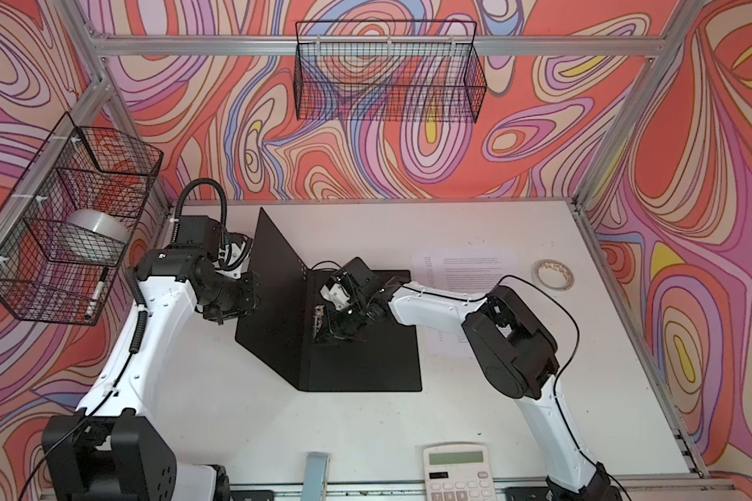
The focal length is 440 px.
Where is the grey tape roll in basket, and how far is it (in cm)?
(89, 232), 70.6 cm
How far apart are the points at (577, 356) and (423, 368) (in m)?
0.393
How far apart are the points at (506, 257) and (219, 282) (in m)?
0.748
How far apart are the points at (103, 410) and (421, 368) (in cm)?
64.0
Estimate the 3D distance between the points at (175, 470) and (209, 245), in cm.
30.6
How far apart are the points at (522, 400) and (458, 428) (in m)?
0.310
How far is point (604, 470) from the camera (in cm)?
66.1
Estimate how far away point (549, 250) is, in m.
1.134
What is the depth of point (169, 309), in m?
0.511
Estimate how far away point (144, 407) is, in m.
0.432
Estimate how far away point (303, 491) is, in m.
0.724
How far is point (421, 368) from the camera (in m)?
0.921
